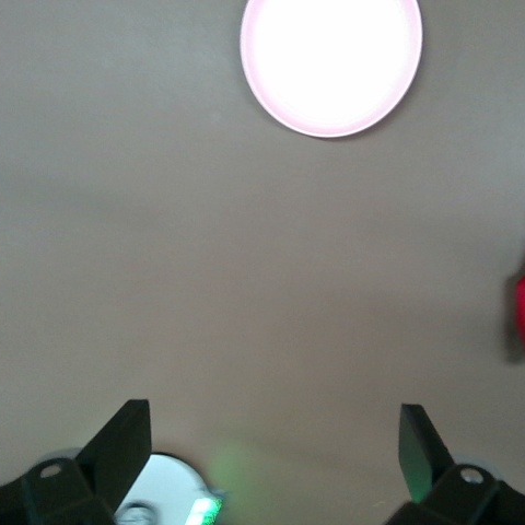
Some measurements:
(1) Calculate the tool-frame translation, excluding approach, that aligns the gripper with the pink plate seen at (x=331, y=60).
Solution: 4.4 cm to the right; 27.0 cm up
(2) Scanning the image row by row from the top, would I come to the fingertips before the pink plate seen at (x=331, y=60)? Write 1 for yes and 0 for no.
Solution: 0
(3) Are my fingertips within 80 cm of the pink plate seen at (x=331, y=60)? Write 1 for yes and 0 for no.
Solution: 1
